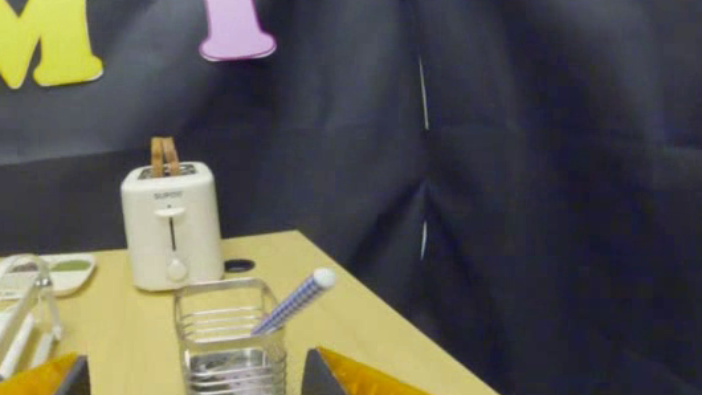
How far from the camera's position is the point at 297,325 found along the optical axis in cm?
42.5

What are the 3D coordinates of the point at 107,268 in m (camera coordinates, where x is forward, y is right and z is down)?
(0.582, -0.373, 0.132)

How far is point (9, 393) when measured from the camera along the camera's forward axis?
8.3 cm

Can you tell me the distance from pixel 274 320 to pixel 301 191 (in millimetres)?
676

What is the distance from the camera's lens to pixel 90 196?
0.71 metres

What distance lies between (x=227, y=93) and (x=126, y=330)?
0.60 metres

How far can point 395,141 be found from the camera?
957mm

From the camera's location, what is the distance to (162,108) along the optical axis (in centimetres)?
75.8

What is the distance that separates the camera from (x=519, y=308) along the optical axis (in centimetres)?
76.3

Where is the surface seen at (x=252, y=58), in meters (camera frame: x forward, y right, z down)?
(0.831, -0.190, -0.331)

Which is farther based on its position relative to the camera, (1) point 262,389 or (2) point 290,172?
(2) point 290,172

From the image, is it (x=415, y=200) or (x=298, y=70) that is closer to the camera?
(x=298, y=70)

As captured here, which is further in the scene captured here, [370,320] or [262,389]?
[370,320]

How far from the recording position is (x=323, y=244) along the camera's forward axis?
3.101ft

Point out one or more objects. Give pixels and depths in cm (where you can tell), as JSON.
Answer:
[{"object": "wire basket", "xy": [233, 354]}, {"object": "spoon", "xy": [296, 301], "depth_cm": 23.7}]

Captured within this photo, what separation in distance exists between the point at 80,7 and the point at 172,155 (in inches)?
18.77

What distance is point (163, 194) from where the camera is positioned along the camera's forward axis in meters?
0.47

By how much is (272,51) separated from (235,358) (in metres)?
0.77
